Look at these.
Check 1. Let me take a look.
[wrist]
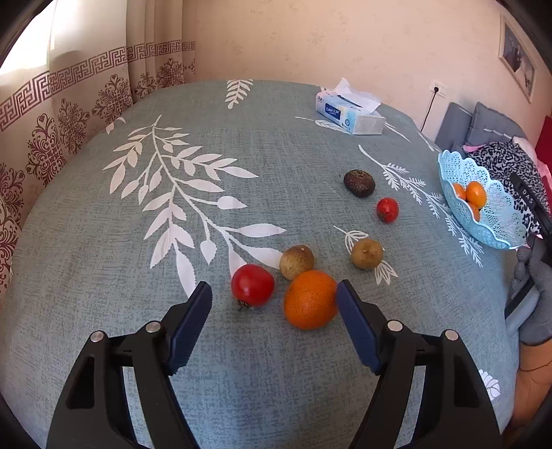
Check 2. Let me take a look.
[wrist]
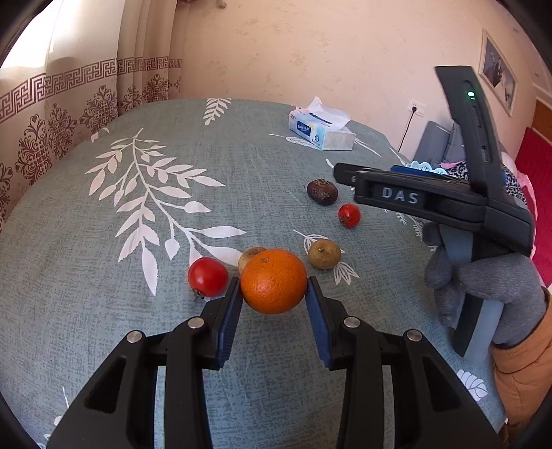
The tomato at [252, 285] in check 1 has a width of 2.8 centimeters.
